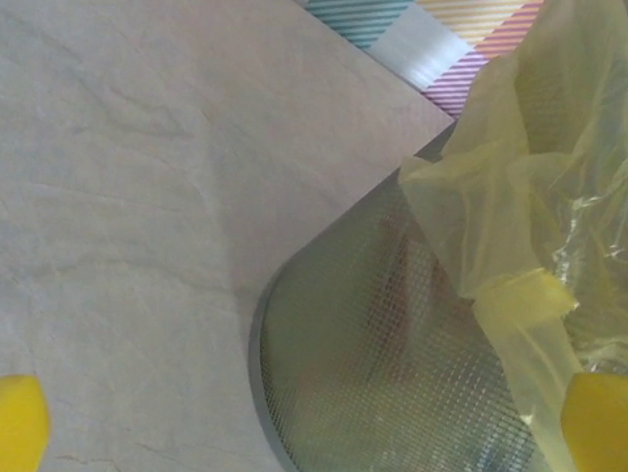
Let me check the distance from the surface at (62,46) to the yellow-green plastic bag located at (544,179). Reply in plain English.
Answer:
Straight-line distance, the surface at (62,46) to the yellow-green plastic bag located at (544,179): 14.1 inches.
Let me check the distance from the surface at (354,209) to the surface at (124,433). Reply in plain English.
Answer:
Straight-line distance, the surface at (354,209) to the surface at (124,433): 7.4 inches.
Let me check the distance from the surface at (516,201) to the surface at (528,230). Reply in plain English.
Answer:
Straight-line distance, the surface at (516,201) to the surface at (528,230): 0.4 inches.
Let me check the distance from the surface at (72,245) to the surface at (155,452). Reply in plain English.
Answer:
Straight-line distance, the surface at (72,245) to the surface at (155,452): 5.3 inches.
